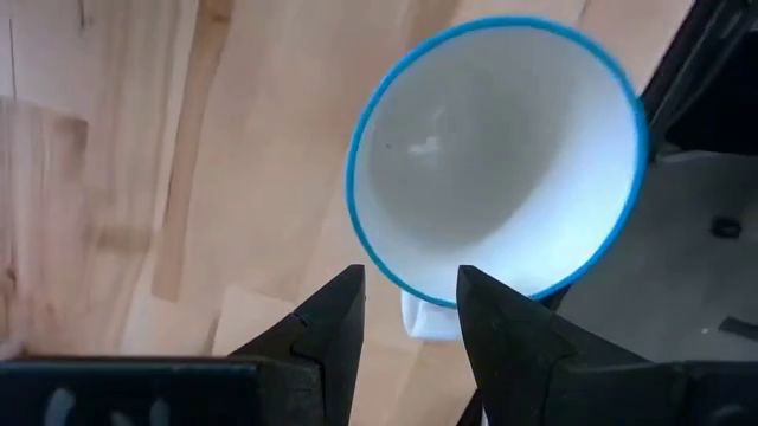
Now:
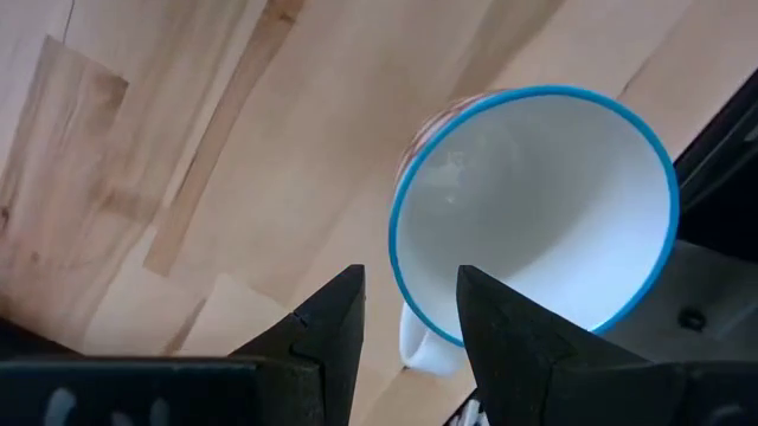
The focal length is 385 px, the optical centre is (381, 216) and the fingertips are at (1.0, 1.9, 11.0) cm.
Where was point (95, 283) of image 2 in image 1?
[111, 322]
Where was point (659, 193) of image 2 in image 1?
[622, 122]
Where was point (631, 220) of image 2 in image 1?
[600, 158]
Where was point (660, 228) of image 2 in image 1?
[626, 162]
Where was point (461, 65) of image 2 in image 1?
[408, 22]
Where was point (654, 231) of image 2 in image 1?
[620, 166]
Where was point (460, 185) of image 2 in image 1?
[434, 149]
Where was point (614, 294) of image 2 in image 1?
[590, 238]
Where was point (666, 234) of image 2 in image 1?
[634, 167]
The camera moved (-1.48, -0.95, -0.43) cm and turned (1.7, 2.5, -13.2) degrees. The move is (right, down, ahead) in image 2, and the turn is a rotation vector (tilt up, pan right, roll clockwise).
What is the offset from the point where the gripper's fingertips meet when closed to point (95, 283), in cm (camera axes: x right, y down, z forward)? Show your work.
In image 1: (111, 322)
Lens distortion: small
Corrected for the turn = (111, 322) rotated by (-1.7, -2.5, 13.2) degrees = (64, 269)
Disparity in x = 64 - 95 = -31 px
Pixels from centre = 64 - 381 = -317 px
Depth = (focal length * move right - pixels from centre * move ahead) / disparity = (385 * (-1.48) - (-317) * (-0.43)) / (-31) = (-569.8 - 136.31) / (-31) = -706.11 / (-31) = 22.8 cm
Right of the camera: about -17.2 cm
Down from the camera: about 4.0 cm
From the fingertips = (right, down, depth) - fingertips = (-17.2, 4.0, 22.8) - (1.0, 1.9, 11.0) = (-18.2, 2.1, 11.8) cm
Between the fingers? no
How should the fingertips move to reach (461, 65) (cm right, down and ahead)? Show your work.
In image 1: (408, 22)
Lens distortion: small
Corrected for the turn = (408, 22) rotated by (-1.7, -2.5, 13.2) degrees = (432, 46)
Disparity in x = 432 - 461 = -29 px
Pixels from centre = 432 - 381 = 51 px
Depth = (focal length * move right - pixels from centre * move ahead) / disparity = (385 * (-1.48) - 51 * (-0.43)) / (-29) = (-569.8 - (-21.93)) / (-29) = -547.87 / (-29) = 18.9 cm
Right of the camera = (x - centre x) * depth / focal length = (461 - 381) * 18.9 / 385 = 3.9 cm
Down from the camera = (y - centre y) * depth / focal length = (65 - 216) * 18.9 / 385 = -7.4 cm
From the fingertips = (right, down, depth) - fingertips = (3.9, -7.4, 18.9) - (1.0, 1.9, 11.0) = (2.9, -9.3, 7.9) cm
Between the fingers? no
